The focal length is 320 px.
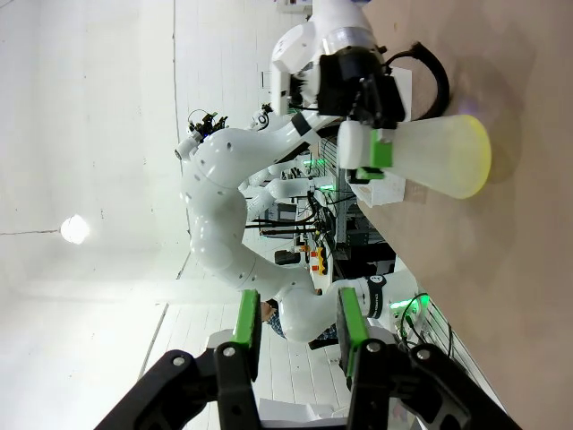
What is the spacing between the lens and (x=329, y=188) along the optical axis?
1.987 metres

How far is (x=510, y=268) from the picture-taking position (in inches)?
12.76

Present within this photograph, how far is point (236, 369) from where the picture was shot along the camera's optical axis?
94 millimetres

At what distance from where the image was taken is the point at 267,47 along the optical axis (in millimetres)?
3790

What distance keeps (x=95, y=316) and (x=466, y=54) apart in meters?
4.424

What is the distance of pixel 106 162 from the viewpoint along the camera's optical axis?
405.4 centimetres

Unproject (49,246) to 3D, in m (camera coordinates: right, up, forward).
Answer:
(-3.981, -0.443, 4.331)

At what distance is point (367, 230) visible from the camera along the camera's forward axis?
2.160 m

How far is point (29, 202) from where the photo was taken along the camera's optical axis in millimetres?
3938

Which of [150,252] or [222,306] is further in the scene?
[150,252]

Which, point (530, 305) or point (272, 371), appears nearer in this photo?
point (530, 305)

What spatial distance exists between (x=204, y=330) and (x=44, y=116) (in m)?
3.760

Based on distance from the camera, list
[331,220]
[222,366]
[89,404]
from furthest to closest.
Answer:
[89,404]
[331,220]
[222,366]

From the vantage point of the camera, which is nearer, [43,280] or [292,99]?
[292,99]

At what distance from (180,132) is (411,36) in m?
4.040

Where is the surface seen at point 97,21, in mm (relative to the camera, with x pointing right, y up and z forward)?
(-2566, 2668, 3187)

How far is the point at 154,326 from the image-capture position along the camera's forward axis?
11.510 ft

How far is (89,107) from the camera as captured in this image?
12.059ft

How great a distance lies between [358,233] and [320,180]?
443 millimetres

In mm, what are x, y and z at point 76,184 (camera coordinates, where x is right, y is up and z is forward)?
(-3157, 537, 4067)

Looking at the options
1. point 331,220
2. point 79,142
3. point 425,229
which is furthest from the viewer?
point 79,142

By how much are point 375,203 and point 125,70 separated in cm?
422.7

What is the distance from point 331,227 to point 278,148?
1.612 m
